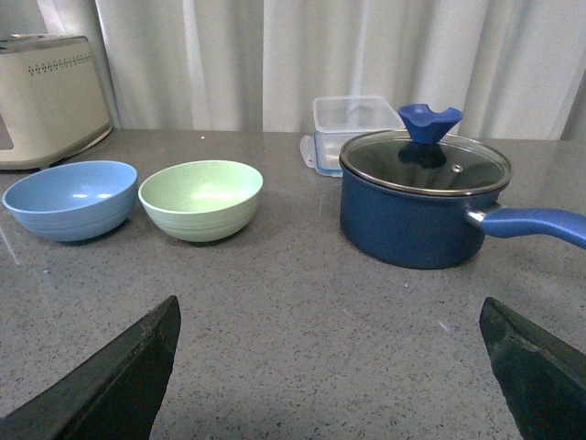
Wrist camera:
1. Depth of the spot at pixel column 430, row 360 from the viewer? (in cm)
26.7cm.
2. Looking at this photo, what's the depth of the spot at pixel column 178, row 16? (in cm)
66.2cm.
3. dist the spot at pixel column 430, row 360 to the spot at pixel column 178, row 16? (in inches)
27.4in.
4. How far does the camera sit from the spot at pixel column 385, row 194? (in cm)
32.9cm.
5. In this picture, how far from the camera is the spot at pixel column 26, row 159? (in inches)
21.8in.
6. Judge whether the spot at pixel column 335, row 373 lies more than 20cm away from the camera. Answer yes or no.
Yes.
